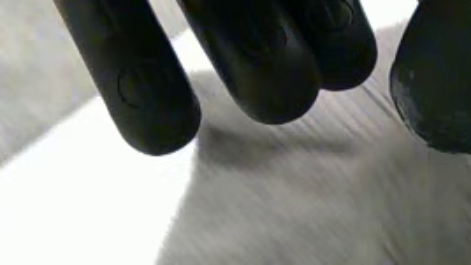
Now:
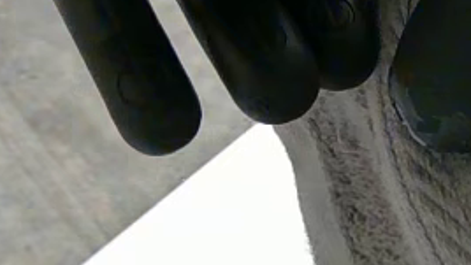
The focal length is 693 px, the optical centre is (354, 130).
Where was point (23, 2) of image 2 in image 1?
out of view
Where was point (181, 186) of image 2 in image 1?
[80, 115]
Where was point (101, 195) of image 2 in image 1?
out of view
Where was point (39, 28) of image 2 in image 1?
out of view
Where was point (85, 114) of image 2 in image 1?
out of view
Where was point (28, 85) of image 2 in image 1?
out of view
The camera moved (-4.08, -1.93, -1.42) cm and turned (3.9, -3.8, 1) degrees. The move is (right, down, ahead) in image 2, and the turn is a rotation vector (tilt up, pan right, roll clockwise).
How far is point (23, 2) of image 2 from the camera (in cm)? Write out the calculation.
In image 1: out of view, so can't triangulate
Depth ≈ 54.4 cm
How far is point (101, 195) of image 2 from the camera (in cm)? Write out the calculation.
In image 1: out of view, so can't triangulate
Depth ≈ 57.8 cm
